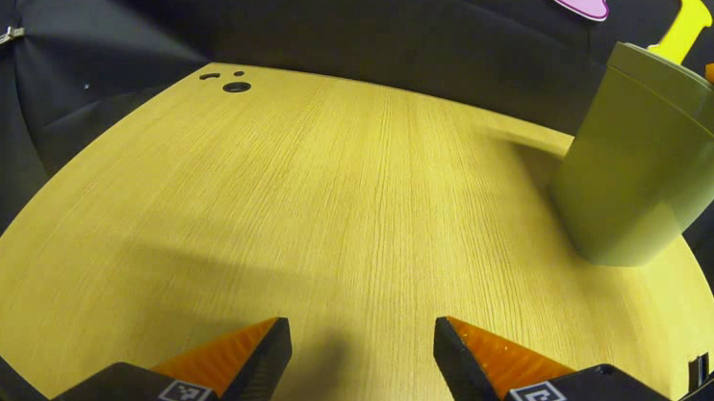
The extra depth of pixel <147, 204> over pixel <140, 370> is 0.211 m.
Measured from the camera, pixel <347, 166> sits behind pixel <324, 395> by 0.206 m.
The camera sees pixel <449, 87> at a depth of 0.562 m.
